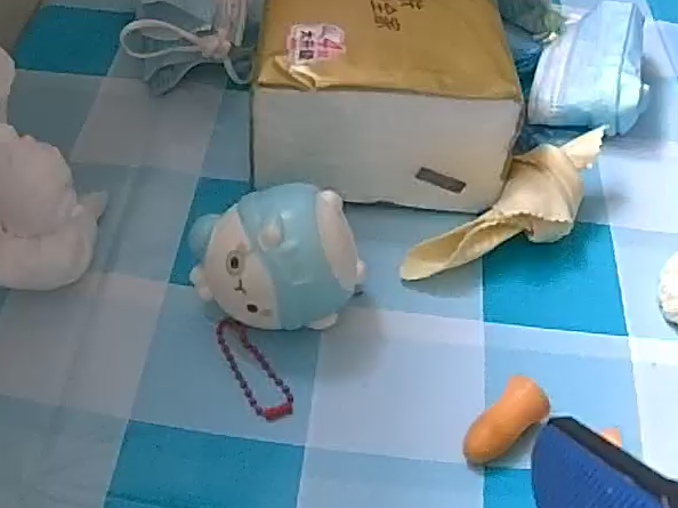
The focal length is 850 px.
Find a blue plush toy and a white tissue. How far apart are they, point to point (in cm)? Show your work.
Blue plush toy: pixel (275, 261), depth: about 25.9 cm
White tissue: pixel (34, 231), depth: about 27.9 cm
Gap across the image: about 8.1 cm
Depth gap = 27.9 - 25.9 = 2.0 cm
Total distance = sqrt(gap across the image^2 + depth gap^2) = sqrt(8.1^2 + 2.0^2) = 8.3 cm
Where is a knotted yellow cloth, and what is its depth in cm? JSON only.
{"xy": [541, 194], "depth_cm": 30.1}
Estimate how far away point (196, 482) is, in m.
0.249
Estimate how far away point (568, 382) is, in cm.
27.4
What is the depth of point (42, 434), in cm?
25.8
